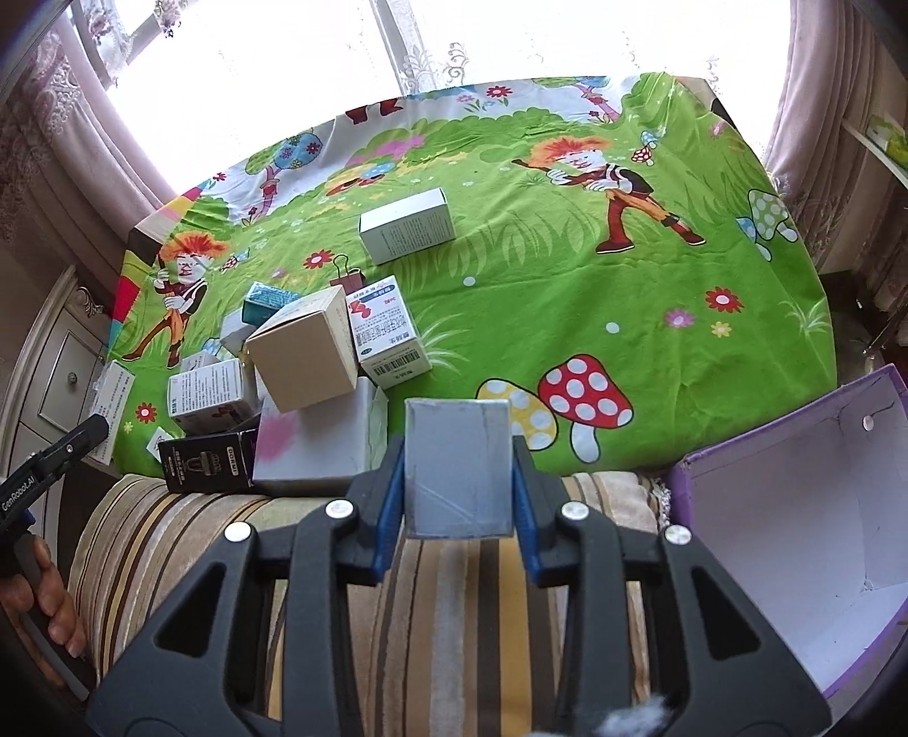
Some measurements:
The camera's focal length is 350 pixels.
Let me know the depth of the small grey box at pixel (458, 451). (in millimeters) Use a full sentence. The camera is separated from the small grey box at pixel (458, 451) by 101 millimeters.
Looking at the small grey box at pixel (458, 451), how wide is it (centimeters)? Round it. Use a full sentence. The real-world width of the small grey box at pixel (458, 451) is close to 3 centimeters.
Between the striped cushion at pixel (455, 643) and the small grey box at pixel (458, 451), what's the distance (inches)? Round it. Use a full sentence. In the real scene, the striped cushion at pixel (455, 643) and the small grey box at pixel (458, 451) are separated by 3 inches, point to point.
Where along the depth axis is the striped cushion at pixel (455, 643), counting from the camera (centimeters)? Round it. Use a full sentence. The striped cushion at pixel (455, 643) has a depth from the camera of 9 centimeters.
